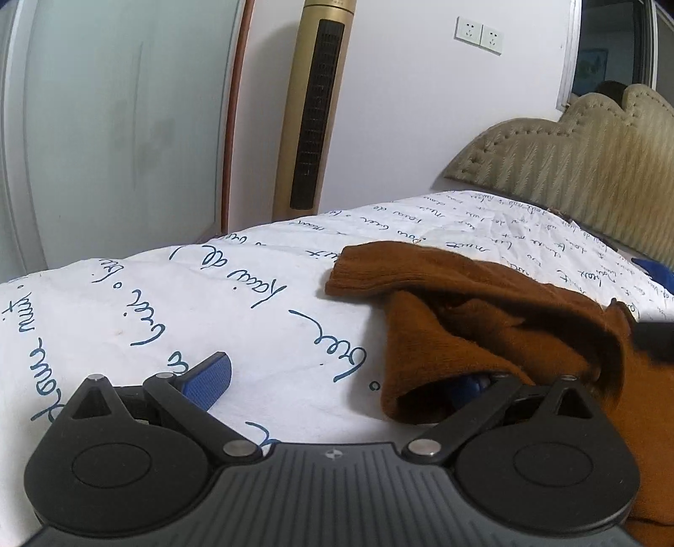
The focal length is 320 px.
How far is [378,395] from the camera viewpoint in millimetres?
137

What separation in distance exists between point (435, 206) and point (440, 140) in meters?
0.642

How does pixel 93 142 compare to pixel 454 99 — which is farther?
pixel 454 99

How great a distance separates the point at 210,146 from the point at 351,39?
56.1 centimetres

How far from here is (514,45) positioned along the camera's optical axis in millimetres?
729

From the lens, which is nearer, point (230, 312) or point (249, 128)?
point (230, 312)

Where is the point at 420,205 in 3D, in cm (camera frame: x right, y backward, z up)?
(12.8, -44.0, 10.5)

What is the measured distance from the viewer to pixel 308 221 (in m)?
0.312

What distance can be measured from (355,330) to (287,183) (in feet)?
2.328

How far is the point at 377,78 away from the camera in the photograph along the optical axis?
856 mm

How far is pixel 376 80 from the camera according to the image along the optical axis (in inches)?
33.83

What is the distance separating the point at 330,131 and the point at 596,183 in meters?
1.054

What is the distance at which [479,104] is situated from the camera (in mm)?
864

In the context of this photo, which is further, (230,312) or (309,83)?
(309,83)

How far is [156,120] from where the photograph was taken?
0.532 m

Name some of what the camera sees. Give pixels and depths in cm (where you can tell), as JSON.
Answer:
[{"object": "white sheet", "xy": [236, 303], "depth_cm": 16.3}, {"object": "padded headboard", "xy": [569, 168], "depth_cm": 87.6}, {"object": "frosted glass door", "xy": [114, 126]}, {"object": "brown garment", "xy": [464, 333]}, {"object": "gold tower fan", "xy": [316, 110], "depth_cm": 71.5}]

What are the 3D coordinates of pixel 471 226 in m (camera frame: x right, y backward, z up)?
(0.193, -0.405, 0.072)

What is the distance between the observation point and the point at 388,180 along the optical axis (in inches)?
40.44
